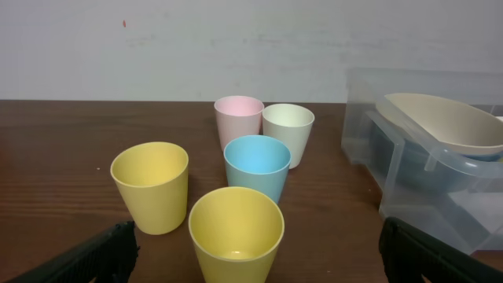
(1) For someone standing opposite the camera and facing it, is the yellow cup at (149, 170) to their right or left of the blue cup at (257, 156)? Answer in JSON.
Solution: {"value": "right"}
(2) Which edge should a side-to-side scan start from, left or right, if the yellow cup at (149, 170) is meant to come after the blue cup at (257, 156)? Answer in JSON.
Solution: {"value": "right"}
